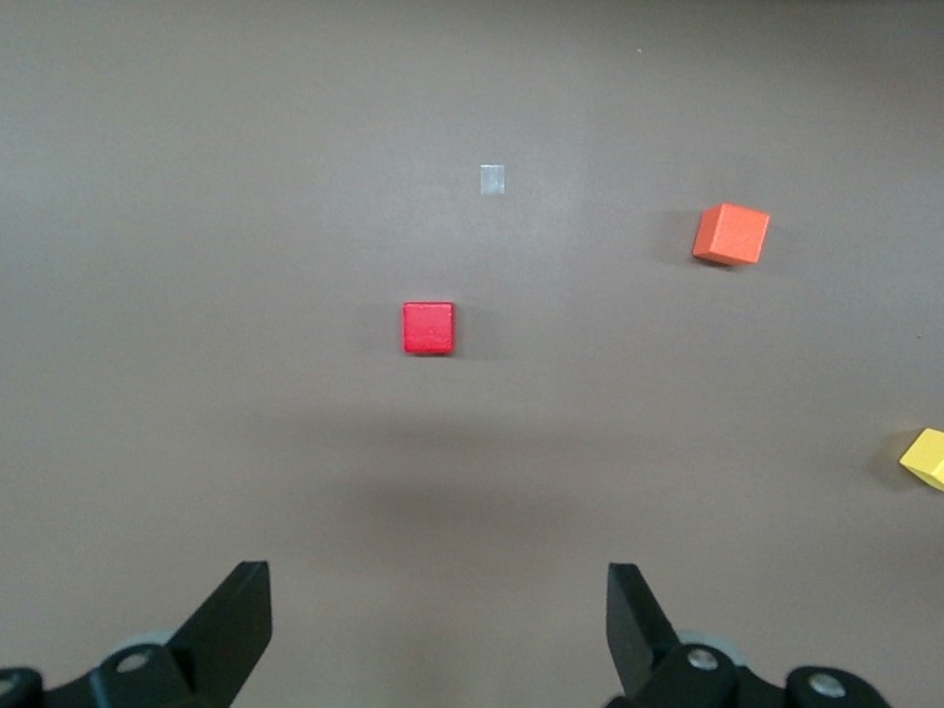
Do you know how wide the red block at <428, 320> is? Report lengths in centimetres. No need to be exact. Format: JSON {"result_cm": 5}
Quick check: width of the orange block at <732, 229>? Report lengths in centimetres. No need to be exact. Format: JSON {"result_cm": 6}
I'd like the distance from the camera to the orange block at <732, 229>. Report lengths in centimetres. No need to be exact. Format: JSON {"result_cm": 56}
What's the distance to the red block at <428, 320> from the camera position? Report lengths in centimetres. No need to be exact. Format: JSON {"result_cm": 56}
